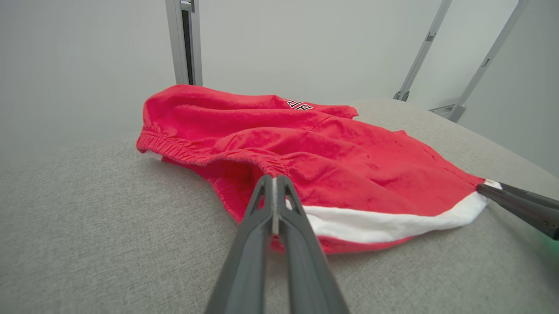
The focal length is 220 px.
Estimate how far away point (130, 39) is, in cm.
43.2
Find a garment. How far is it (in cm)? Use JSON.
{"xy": [383, 192], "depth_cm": 17.5}
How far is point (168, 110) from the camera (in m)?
0.216
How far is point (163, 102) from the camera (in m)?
0.210
